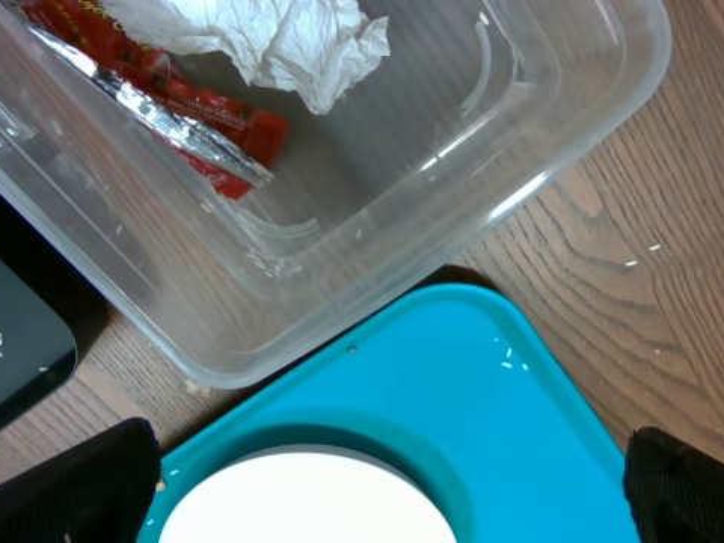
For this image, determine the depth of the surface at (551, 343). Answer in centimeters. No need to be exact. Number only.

28

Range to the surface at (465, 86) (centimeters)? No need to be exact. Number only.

24

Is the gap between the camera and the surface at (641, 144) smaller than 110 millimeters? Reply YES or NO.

NO.

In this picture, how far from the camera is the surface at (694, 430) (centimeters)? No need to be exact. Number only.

29

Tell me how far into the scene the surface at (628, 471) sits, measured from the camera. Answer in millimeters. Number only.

92

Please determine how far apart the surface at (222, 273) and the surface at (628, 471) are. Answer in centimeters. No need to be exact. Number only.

22

